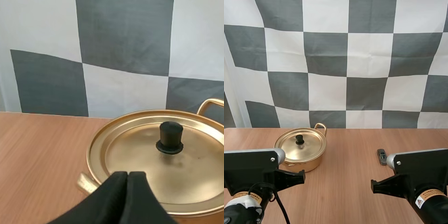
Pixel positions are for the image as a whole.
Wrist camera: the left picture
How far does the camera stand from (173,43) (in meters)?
0.428

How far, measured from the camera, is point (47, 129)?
443 mm

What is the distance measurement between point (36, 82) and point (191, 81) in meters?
0.308

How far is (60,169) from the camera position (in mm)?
355

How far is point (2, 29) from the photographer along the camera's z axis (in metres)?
0.523

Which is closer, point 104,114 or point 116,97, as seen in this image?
point 116,97

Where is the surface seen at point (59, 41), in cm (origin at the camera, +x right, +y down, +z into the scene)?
(-8.9, -12.3, 48.4)

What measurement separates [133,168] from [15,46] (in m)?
0.390

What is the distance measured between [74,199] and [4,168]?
0.366 feet

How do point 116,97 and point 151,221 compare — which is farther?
point 116,97

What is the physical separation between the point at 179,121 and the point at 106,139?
100 millimetres

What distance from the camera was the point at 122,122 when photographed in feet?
1.040

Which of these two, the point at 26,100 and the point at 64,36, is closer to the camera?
the point at 64,36

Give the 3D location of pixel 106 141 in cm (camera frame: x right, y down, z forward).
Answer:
(-0.5, 3.2, 28.8)

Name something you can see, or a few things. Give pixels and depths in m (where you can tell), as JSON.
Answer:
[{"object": "flat gold-coloured lid", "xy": [207, 167], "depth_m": 0.240}, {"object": "loop handle", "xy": [217, 111]}, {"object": "round gold-coloured metal pot", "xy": [203, 223]}]

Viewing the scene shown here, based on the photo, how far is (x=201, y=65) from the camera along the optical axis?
1.415 ft

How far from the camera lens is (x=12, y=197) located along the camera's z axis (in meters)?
0.316

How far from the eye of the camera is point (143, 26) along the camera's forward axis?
42.7 cm
